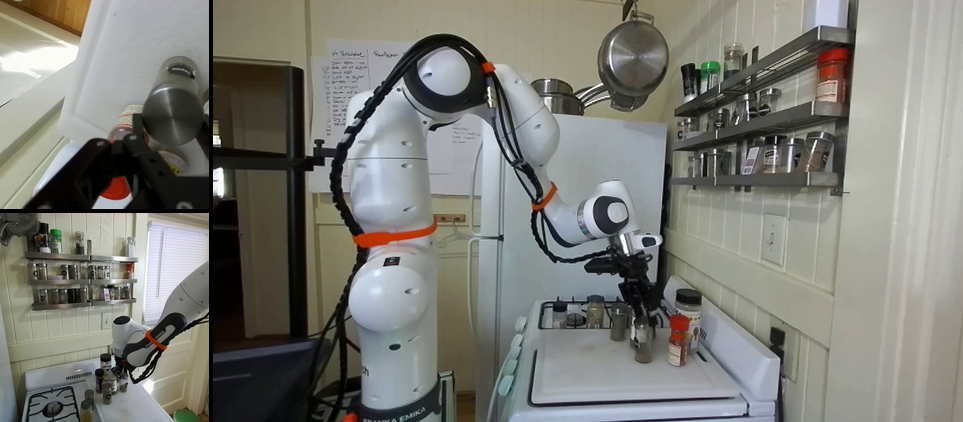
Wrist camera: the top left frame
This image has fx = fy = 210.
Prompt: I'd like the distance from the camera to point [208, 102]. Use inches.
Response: 7.5 inches.

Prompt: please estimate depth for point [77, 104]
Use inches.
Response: 12.2 inches.

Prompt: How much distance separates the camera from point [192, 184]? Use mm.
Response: 85 millimeters.

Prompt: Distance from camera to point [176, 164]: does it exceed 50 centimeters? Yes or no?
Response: No.

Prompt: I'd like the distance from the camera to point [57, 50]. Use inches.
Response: 44.2 inches.

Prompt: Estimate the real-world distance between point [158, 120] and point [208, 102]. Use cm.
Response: 7.6 centimeters.

